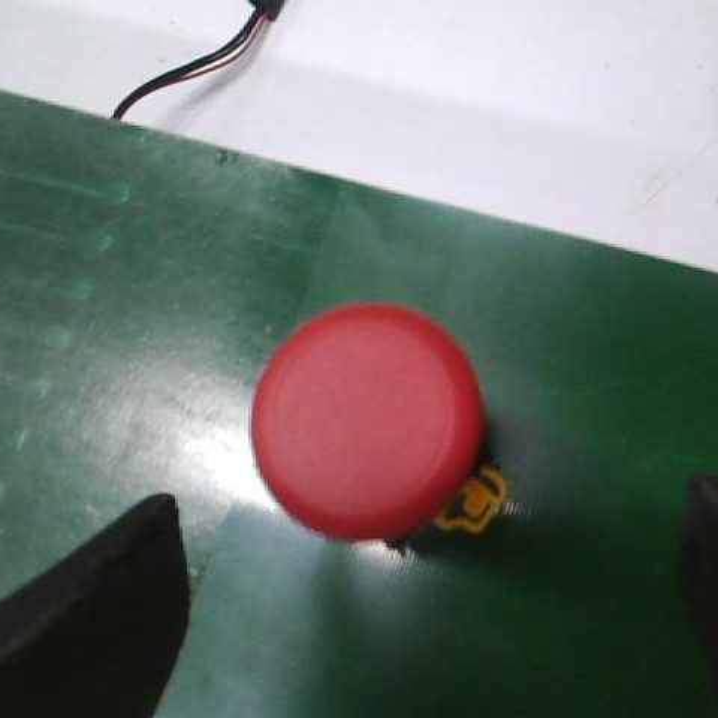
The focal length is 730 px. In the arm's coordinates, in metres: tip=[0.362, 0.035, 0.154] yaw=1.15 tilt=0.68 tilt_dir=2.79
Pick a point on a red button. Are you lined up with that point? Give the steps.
Red button: pixel (367, 421)
Going straight down, the gripper lands at: (459, 558)
Gap right in the picture ≈ -0.011 m
Gap up in the picture ≈ 0.017 m
Picture right, in the arm's axes = (cos(yaw), sin(yaw)) = (cos(1.15), sin(1.15)) = (0.408, 0.913)
Picture up, in the arm's axes = (-sin(yaw), cos(yaw)) = (-0.913, 0.408)
Move = gap right × picture right + gap up × picture up = -0.011 × (0.408, 0.913) + 0.017 × (-0.913, 0.408) = (-0.020, -0.003) m
Goal = tip + move = (0.362, 0.035) + (-0.020, -0.003) = (0.342, 0.032) m
Distance to move = √((-0.020)² + (-0.003)²) = 0.02022 m
Lined up (within 0.02 m)? 0.02022 ≥ 0.02, so no
